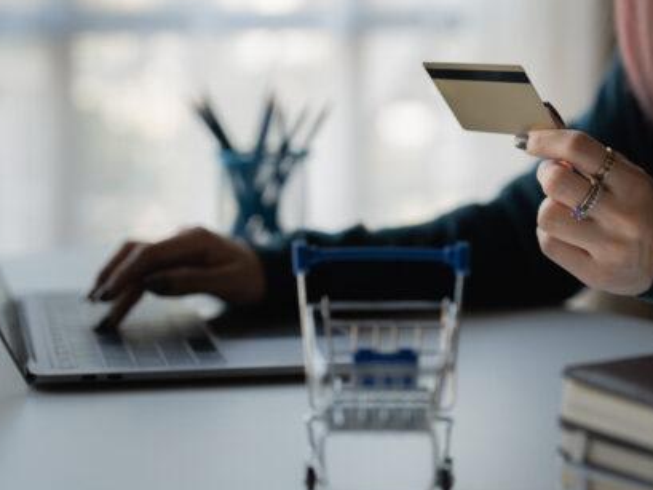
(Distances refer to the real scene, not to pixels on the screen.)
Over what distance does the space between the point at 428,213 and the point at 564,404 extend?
2.58m

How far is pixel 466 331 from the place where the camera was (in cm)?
136

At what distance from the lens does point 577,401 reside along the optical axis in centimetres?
82

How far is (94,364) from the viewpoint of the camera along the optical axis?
3.90ft

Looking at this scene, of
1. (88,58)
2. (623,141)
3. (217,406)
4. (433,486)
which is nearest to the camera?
(433,486)

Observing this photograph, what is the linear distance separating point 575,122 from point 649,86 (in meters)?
0.08

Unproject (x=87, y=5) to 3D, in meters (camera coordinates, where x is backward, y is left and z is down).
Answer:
(-2.97, 0.44, -0.45)

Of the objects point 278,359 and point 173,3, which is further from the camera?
point 173,3

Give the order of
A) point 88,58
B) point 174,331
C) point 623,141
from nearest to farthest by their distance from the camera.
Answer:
1. point 174,331
2. point 623,141
3. point 88,58

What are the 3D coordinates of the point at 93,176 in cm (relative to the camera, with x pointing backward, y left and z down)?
(-304, 44, -13)

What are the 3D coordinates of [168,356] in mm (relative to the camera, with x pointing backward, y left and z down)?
(-1223, 121, 85)

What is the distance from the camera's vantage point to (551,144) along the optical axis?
89 cm

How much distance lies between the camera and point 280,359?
121 cm

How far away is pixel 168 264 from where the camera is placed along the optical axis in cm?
137

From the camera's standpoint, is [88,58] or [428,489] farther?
[88,58]

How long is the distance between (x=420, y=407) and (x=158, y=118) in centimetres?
232

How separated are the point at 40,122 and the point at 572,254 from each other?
2109mm

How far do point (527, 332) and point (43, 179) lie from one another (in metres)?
1.77

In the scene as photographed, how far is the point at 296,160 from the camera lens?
1.59 metres

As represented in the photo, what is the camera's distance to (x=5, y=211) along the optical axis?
2.92 m

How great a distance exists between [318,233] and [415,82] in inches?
74.7

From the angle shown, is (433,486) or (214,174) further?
(214,174)

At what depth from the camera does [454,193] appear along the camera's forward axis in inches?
134
